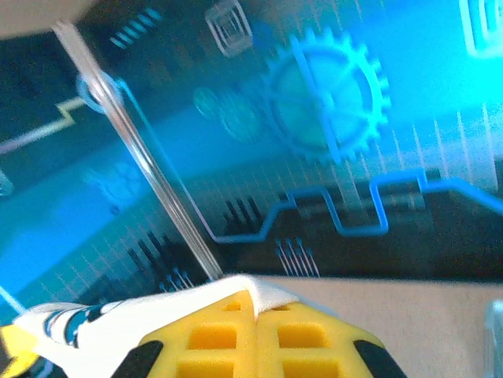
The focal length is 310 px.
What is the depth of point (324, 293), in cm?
85.2
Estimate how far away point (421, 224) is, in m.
0.692
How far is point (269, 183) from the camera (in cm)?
83.9
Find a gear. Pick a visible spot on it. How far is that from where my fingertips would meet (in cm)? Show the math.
Where the fingertips would meet: at (257, 306), depth ≈ 9.3 cm
Gear: at (325, 104), depth ≈ 64.9 cm
Forward = object depth - fingertip depth = 64.9 - 9.3 = 55.6 cm
Right of the fingertips ≈ 15.3 cm
Down from the fingertips ≈ -22.0 cm
Straight-line distance = √(forward² + right² + down²) = √(55.6² + 15.3² + (-22.0)²) = 61.7 cm
